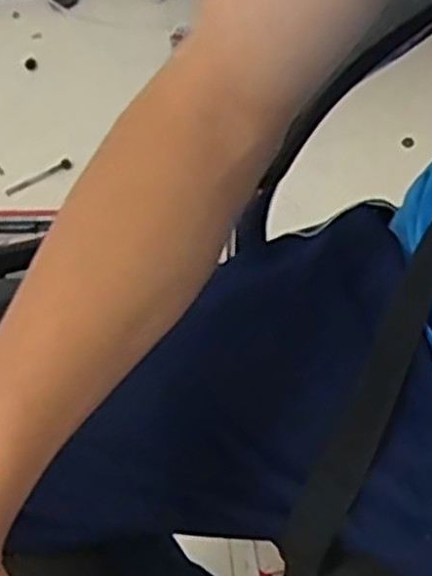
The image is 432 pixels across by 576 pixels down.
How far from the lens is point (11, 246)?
1.156m

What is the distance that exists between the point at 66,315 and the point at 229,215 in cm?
9.8

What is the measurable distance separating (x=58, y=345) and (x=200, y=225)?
8.6cm

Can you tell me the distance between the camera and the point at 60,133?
1.422 m

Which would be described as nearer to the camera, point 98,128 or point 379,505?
point 379,505

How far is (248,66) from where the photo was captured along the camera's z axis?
0.359 m

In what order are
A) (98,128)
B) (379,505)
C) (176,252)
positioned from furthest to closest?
(98,128) → (379,505) → (176,252)

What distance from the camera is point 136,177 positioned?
356mm

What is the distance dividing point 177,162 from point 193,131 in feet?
0.050

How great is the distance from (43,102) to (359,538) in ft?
3.873

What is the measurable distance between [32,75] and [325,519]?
1.225 meters

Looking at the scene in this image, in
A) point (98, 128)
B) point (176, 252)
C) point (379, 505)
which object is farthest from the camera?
point (98, 128)

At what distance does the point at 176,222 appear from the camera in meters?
0.363

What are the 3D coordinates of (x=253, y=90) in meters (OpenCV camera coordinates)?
(0.018, -0.086, 0.367)

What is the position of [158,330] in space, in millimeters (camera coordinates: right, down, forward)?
(-27, 21, 378)

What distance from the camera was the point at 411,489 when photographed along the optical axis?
0.442 m

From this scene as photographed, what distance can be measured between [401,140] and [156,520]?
1001 millimetres

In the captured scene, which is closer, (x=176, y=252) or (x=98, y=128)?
(x=176, y=252)

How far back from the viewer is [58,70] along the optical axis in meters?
1.518

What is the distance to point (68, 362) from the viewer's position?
342 millimetres

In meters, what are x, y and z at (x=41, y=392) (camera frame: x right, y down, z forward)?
(-0.073, 0.045, 0.335)

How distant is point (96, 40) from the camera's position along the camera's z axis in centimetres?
154.6
